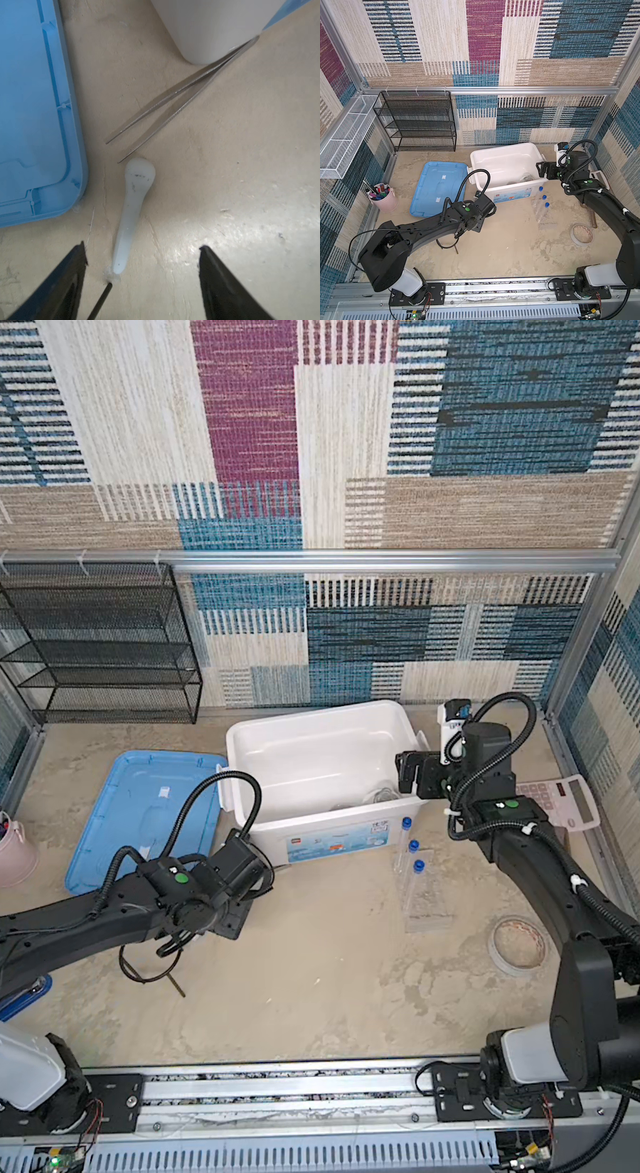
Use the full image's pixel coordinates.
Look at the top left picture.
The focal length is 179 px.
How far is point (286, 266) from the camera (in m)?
0.136
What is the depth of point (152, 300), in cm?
16.2
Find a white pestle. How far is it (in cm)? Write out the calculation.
Location: (133, 207)
Edges: (127, 265), (142, 158)
Span in the image = sqrt((142 - 127)^2 + (265 - 158)^2) = 108 px
Actual span: about 9.0 cm
Depth = focal length * actual span / span in the image = 179 * 9.0 / 108 = 14.9 cm
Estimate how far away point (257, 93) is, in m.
0.137
